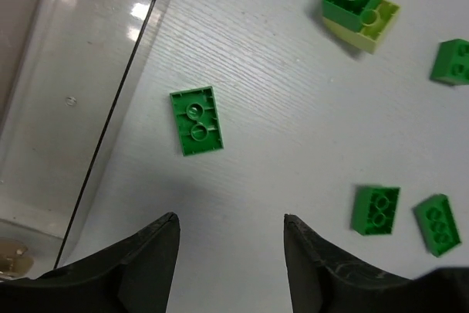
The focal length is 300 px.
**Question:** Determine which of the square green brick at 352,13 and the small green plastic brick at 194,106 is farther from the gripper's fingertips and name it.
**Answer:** The square green brick.

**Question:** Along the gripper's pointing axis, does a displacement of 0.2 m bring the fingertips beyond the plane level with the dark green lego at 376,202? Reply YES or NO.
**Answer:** YES.

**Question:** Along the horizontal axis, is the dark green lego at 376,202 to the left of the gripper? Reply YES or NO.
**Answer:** NO.

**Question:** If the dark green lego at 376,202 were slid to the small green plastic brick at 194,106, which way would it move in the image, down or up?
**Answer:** Up.

